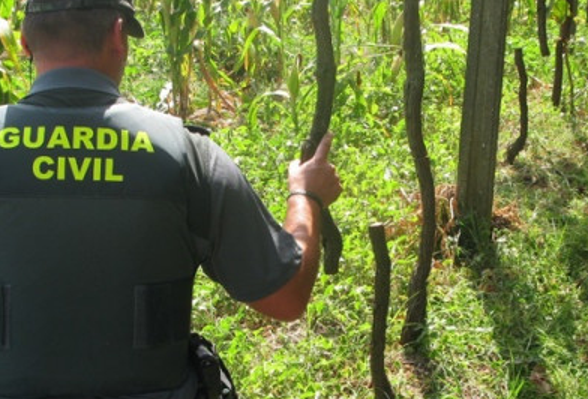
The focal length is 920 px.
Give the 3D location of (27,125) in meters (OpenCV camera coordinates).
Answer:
(-0.66, -0.18, 2.37)

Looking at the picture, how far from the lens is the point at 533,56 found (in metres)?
8.35

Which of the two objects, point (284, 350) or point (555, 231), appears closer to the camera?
point (284, 350)

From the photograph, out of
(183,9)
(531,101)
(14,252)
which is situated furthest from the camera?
(531,101)

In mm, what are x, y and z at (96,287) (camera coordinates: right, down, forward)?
(-494, 222, 2343)

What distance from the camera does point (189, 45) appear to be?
21.2 ft

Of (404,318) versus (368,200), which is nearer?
(404,318)

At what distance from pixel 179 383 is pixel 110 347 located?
272 millimetres

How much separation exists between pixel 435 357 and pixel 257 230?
1.65m

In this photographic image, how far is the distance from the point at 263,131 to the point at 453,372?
3230 millimetres

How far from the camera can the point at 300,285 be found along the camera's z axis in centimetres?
259

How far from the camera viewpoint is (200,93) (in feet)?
25.4

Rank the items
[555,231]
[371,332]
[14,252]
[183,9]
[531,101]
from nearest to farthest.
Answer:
[14,252] < [371,332] < [555,231] < [183,9] < [531,101]

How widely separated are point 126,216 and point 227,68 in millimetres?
6029

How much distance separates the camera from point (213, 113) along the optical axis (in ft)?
23.2

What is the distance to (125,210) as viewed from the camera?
2.35 meters

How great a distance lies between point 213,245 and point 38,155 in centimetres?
51

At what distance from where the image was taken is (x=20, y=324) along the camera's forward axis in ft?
7.66

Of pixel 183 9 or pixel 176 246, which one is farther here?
pixel 183 9

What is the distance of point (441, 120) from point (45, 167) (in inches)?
181

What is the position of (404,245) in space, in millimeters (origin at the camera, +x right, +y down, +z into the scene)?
(578, 240, 4781)

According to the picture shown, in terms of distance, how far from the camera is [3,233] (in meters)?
2.32

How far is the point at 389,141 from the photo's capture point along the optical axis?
238 inches
